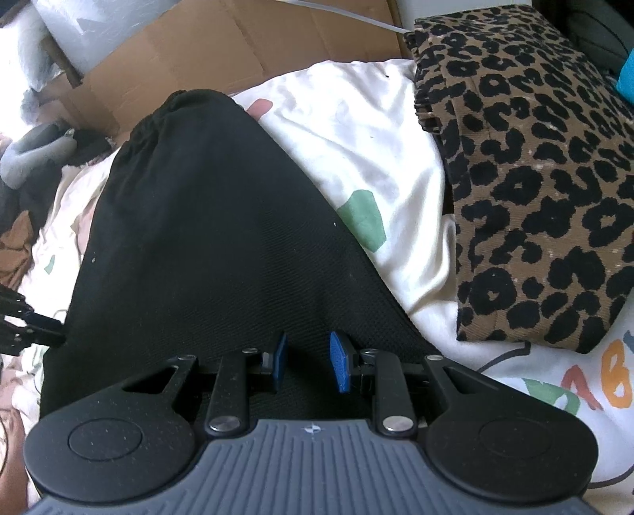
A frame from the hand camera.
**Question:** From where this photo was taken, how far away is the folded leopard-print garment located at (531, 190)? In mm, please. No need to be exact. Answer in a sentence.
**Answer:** That's 125 millimetres.

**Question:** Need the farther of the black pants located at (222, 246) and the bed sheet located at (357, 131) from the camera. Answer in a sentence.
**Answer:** The bed sheet lies farther out.

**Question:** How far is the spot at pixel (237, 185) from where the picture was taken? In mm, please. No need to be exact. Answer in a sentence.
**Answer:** The depth is 245 millimetres.

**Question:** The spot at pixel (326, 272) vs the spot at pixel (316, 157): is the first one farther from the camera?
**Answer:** nope

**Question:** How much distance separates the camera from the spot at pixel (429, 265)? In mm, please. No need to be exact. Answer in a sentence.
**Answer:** I'd estimate 164 millimetres.

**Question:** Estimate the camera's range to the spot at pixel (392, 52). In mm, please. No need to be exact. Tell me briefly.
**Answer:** About 325 millimetres.

